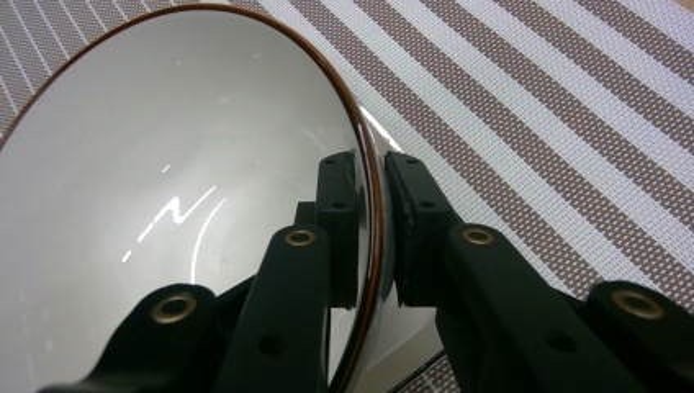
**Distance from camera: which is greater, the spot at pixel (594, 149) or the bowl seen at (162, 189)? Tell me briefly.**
The bowl seen at (162, 189), by depth.

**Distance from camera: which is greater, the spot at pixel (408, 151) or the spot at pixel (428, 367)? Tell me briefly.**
The spot at pixel (408, 151), by depth.

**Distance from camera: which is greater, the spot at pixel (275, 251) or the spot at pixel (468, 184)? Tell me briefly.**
The spot at pixel (468, 184), by depth.

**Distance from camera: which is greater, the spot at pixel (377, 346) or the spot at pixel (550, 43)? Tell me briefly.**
The spot at pixel (550, 43), by depth.

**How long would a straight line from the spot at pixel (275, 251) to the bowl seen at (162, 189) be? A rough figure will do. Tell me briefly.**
roughly 112 mm

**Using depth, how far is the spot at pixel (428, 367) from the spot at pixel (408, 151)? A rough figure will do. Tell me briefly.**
Around 83 mm, point to point.

